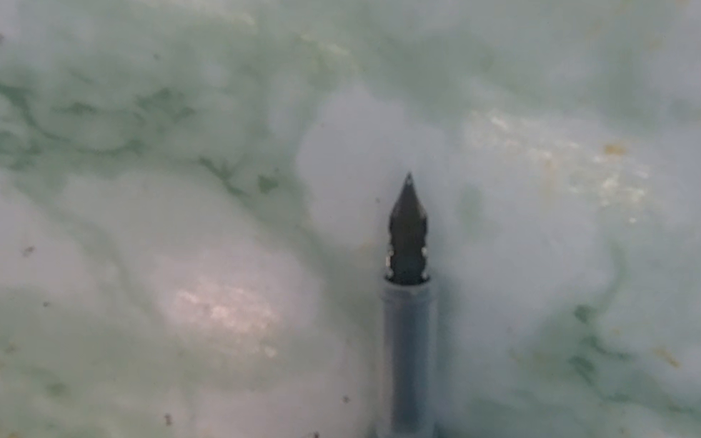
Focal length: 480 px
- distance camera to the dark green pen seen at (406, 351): 83 mm.
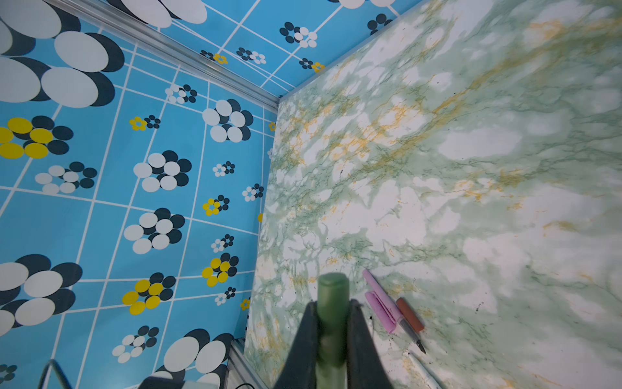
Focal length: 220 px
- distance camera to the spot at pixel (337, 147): 456 mm.
